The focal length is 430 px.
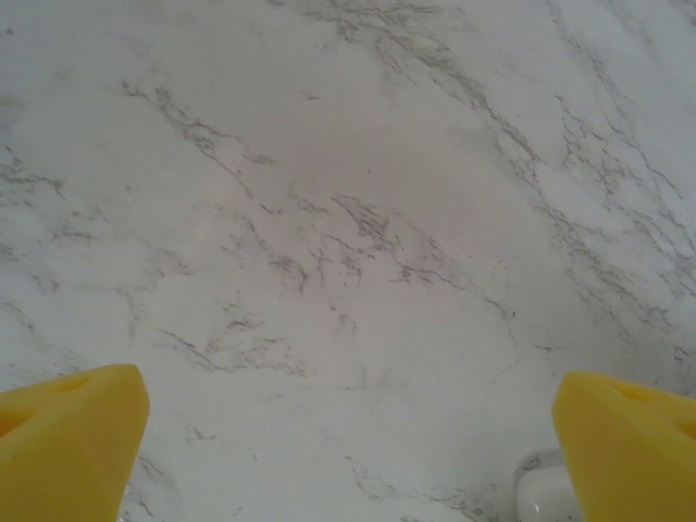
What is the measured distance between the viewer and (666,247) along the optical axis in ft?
1.01

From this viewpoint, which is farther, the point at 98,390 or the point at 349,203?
the point at 349,203

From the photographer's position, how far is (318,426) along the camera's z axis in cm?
23.9

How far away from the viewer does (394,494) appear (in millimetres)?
242

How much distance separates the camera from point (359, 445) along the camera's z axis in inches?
9.54

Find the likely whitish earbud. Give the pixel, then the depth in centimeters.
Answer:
(541, 495), 25.1 centimeters

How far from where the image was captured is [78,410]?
0.07m

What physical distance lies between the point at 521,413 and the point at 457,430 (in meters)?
0.04

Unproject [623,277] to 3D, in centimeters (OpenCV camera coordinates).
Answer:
(19.5, 1.2, 29.6)

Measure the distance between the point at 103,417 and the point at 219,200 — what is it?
0.601ft

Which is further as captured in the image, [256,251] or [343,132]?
[343,132]

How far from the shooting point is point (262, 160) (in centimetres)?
25.7

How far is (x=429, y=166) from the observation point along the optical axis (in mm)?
278

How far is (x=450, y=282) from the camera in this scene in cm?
26.9

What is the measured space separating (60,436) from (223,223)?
187 mm

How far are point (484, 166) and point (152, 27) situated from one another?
0.23 metres

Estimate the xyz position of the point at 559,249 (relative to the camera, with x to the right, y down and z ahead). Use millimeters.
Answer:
(146, -8, 289)

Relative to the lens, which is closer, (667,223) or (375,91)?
(375,91)
